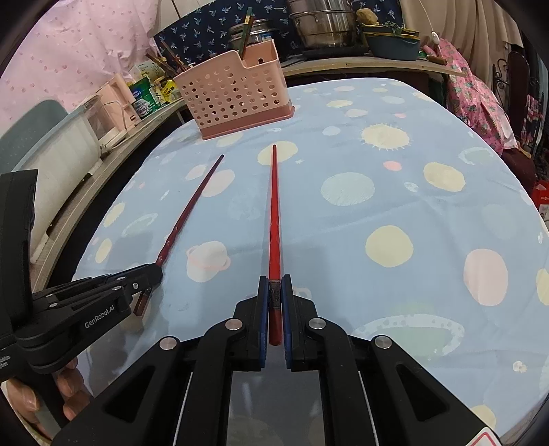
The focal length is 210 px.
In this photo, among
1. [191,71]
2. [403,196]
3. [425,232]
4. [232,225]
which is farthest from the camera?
[191,71]

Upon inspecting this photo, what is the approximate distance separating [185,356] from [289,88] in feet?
1.955

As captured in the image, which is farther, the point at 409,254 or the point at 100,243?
the point at 100,243

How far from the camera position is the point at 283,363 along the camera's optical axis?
108 mm

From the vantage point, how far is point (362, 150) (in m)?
0.210

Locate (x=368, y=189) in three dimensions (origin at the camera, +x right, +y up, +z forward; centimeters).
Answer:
(8.1, 3.6, 17.2)

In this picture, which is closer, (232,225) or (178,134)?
(232,225)

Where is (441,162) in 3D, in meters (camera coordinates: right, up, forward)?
(0.176, 0.073, 0.166)

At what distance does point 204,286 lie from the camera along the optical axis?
0.160m

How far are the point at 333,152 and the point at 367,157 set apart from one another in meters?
0.040

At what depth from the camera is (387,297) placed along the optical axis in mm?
114

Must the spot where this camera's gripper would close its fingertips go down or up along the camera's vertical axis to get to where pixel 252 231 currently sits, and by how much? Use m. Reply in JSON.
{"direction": "up", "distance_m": 0.035}

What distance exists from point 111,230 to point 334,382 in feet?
1.232

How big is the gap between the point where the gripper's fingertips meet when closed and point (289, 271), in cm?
2.1

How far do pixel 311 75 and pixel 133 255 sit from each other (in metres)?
0.712

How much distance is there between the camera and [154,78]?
0.842 meters

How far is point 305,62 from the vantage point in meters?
0.613

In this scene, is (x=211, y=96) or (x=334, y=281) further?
(x=211, y=96)

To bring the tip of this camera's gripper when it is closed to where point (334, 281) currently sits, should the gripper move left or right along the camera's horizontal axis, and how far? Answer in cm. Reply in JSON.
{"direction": "right", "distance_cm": 3.7}

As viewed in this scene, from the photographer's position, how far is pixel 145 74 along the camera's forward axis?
0.693m

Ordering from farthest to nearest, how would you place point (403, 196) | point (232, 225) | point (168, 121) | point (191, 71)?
point (168, 121) → point (191, 71) → point (232, 225) → point (403, 196)

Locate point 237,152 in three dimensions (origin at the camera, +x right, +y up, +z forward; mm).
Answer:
(-55, 111, 286)

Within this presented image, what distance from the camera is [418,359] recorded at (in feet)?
0.271

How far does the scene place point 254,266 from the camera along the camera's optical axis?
6.26 inches

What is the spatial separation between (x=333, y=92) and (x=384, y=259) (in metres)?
0.392

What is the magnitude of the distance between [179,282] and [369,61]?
2.543 feet

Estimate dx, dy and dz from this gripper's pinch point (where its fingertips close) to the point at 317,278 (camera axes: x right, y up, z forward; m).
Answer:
(0.027, 0.005, 0.008)
